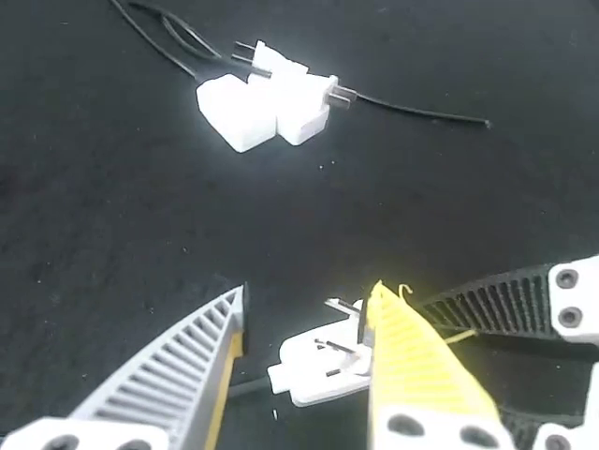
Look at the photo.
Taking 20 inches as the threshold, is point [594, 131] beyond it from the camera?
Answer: no
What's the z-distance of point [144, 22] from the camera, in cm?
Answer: approx. 31.5 centimeters
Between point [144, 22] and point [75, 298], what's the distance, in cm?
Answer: approx. 21.2 centimeters
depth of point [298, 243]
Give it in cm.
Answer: approx. 23.4 centimeters
